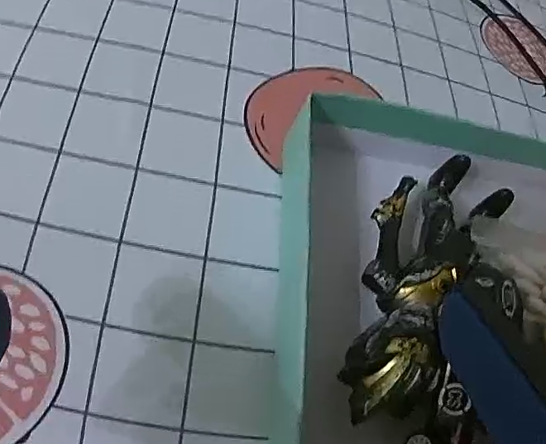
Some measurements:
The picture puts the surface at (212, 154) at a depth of 190 mm.
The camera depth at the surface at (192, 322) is 162 mm.
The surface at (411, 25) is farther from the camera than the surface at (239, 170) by 73 mm.
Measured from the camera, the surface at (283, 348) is 152 mm away.
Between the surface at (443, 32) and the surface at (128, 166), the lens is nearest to the surface at (128, 166).
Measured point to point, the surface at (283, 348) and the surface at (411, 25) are 200 mm apart.
